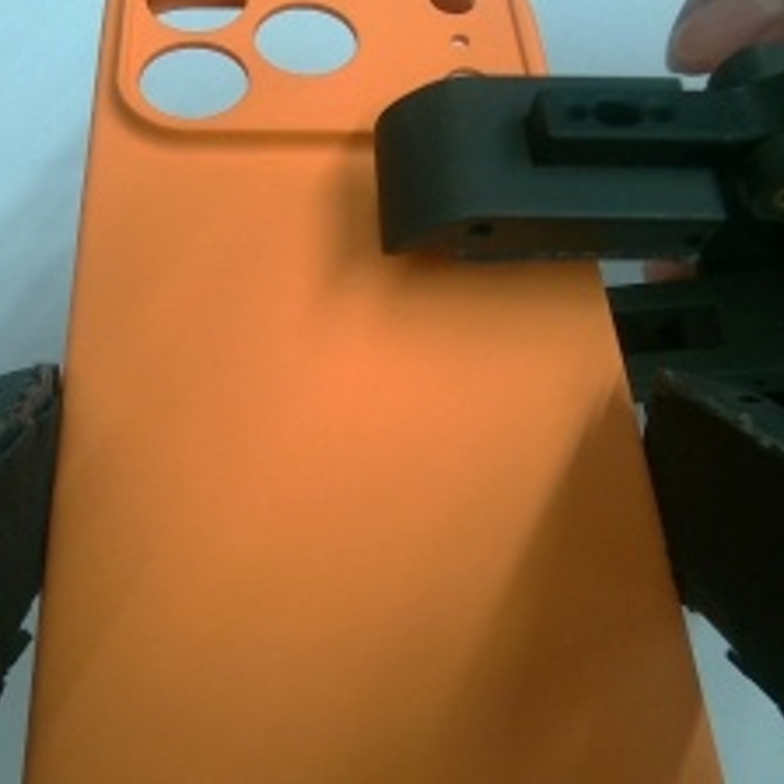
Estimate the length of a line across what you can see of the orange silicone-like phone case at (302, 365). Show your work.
True size ≈ 7.3 cm
Edge pixels: (68, 365), (621, 365)
Size in the image = 621 − 68 = 553 px
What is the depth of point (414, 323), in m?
0.103
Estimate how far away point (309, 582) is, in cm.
8.8
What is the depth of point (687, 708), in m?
0.085
